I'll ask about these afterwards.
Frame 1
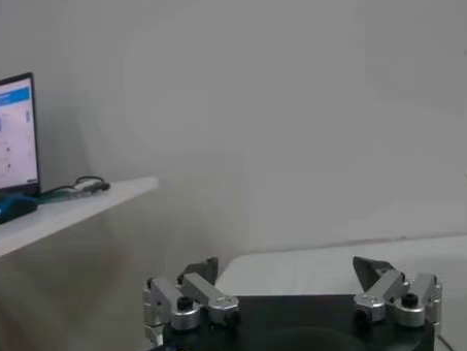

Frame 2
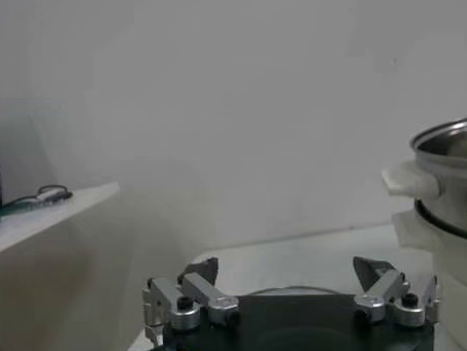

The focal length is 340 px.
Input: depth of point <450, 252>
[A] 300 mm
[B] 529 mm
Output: [A]
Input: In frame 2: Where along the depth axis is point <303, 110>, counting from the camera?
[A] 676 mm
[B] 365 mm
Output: [A]
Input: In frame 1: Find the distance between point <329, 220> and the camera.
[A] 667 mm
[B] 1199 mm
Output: [A]
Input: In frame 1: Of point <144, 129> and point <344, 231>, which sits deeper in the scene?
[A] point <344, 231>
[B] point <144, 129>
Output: [B]
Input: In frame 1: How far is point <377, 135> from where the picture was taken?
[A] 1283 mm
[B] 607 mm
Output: [B]
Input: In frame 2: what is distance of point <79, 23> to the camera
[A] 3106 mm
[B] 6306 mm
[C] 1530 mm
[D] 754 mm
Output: [D]
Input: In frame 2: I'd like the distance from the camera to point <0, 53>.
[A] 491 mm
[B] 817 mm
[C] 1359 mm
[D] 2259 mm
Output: [B]
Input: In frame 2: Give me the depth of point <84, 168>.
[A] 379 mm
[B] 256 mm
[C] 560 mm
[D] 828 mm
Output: [D]
